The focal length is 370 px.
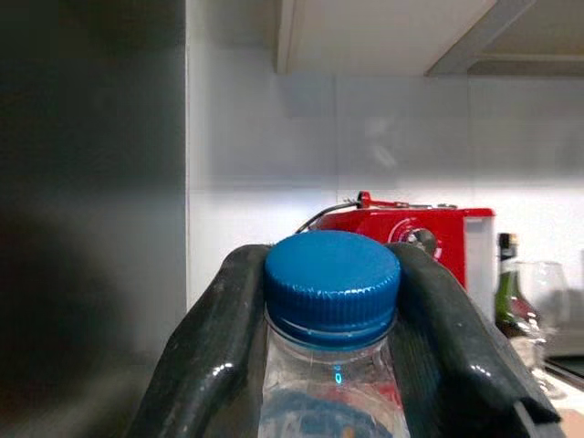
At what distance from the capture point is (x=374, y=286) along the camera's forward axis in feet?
0.231

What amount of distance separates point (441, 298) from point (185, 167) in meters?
0.678

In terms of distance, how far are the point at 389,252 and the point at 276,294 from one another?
27 mm

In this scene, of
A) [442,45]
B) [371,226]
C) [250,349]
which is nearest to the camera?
[250,349]

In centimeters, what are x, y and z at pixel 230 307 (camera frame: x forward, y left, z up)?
(6.6, 1.2, -1.6)

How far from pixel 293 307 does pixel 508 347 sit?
0.037 m

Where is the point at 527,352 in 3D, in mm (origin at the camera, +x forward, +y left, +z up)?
(580, -366, -212)

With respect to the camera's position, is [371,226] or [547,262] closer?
[371,226]

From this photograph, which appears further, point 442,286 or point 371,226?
point 371,226

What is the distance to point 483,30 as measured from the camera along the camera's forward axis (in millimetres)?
579

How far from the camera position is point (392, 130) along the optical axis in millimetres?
736

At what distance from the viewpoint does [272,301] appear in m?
0.075

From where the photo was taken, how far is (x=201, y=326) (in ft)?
0.207

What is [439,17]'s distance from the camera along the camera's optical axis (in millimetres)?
543

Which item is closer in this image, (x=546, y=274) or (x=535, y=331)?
(x=535, y=331)

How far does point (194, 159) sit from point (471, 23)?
50.8 centimetres

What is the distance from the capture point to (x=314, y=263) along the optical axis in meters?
0.080

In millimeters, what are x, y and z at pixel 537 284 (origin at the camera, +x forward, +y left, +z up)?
(742, -486, -133)

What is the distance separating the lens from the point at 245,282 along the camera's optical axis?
7.4 cm

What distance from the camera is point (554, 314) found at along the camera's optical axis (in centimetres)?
73.9

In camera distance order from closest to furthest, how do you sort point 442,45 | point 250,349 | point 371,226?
1. point 250,349
2. point 371,226
3. point 442,45

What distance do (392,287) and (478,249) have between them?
19.78 inches

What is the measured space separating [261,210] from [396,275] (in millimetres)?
636
